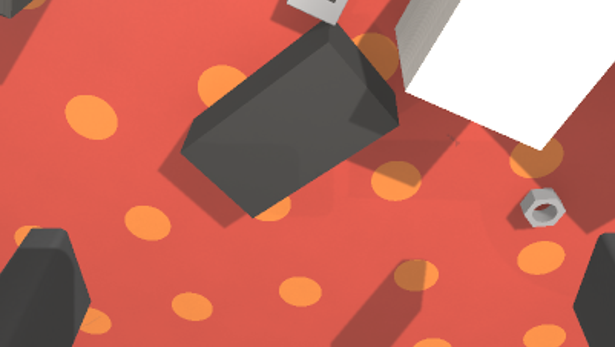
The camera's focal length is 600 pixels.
- Please verify whether the lens is less than 300 mm from the block at pixel <292, 120>. (Y/N)
- Y
- I need the actual distance from the block at pixel <292, 120> to the cube at pixel <511, 28>, not the on-screen one. Tell me briefly.
- I get 53 mm.
- How far into the scene is the nut at pixel <545, 214>, counting from the camera? Tell me briefly.
- Approximately 168 mm.
